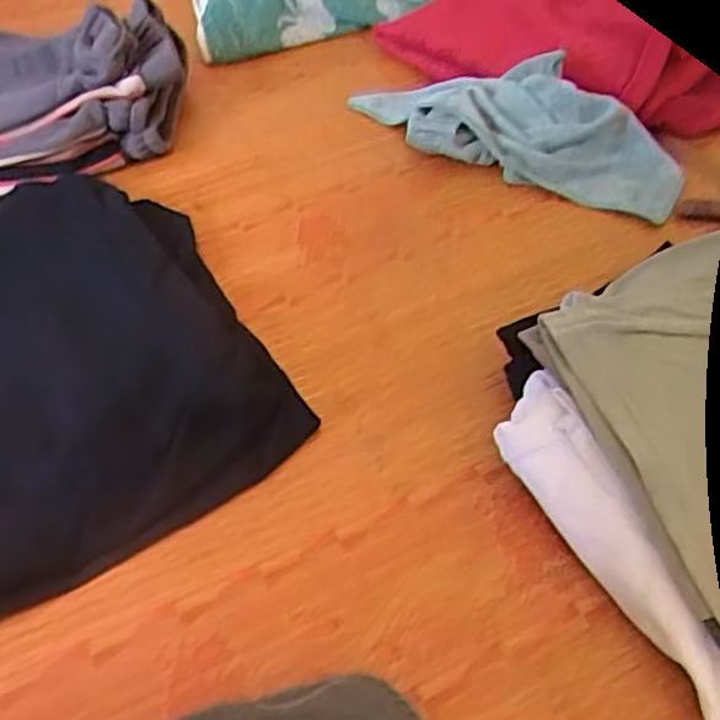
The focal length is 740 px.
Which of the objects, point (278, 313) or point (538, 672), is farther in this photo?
point (278, 313)

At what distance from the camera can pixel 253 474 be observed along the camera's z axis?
0.466m

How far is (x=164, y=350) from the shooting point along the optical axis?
49.6cm

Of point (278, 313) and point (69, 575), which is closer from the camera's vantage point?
point (69, 575)

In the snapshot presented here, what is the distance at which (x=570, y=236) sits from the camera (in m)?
0.573

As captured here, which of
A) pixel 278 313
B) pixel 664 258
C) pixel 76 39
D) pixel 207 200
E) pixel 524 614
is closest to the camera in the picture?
pixel 524 614

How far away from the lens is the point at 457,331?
53.0cm

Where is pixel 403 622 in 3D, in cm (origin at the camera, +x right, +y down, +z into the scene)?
(2.3, 14.1, 40.0)

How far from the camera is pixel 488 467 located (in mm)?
459

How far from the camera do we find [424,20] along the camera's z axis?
0.722m

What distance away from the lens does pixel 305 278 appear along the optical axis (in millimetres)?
568

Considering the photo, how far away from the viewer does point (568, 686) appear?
376 mm

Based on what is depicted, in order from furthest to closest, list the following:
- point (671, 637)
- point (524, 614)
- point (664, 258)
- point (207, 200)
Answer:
1. point (207, 200)
2. point (664, 258)
3. point (524, 614)
4. point (671, 637)

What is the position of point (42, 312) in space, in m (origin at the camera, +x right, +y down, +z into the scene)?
(-0.227, -0.034, 0.531)

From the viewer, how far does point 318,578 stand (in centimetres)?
42.0

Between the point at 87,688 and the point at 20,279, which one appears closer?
the point at 87,688

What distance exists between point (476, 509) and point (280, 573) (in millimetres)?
120

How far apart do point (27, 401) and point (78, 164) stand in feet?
0.849

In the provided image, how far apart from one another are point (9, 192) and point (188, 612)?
400mm

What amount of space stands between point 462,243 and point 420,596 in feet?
0.930

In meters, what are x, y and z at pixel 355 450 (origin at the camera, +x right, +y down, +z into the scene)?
(-0.003, 0.058, 0.475)

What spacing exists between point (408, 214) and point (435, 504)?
0.853 ft

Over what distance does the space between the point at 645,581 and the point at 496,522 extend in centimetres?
9.2
